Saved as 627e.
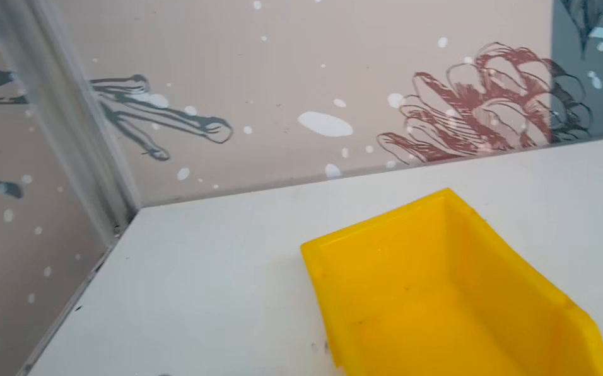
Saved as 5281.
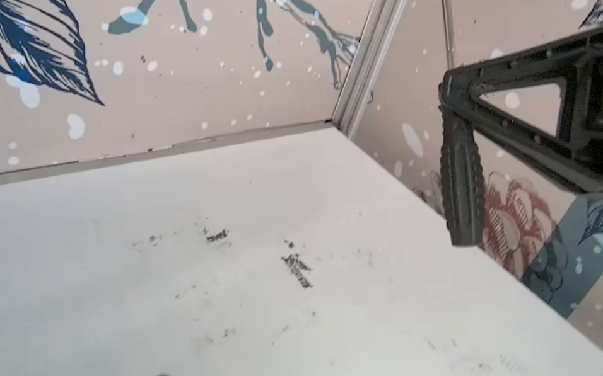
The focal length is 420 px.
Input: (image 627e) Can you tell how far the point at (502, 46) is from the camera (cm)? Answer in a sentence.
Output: The point at (502, 46) appears at a camera distance of 45 centimeters.
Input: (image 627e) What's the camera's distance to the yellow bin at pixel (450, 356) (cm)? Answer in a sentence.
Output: The distance between the lens and the yellow bin at pixel (450, 356) is 29 centimeters.
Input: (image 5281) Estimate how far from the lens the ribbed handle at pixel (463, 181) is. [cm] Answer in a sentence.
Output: The ribbed handle at pixel (463, 181) sits 18 centimeters from the camera.
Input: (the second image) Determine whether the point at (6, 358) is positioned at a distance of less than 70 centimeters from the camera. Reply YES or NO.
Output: YES
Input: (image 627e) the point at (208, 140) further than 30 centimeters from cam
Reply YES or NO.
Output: YES
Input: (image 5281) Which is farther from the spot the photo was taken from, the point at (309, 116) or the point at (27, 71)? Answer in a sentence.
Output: Of the point at (309, 116) and the point at (27, 71), the one with the larger depth is the point at (309, 116).
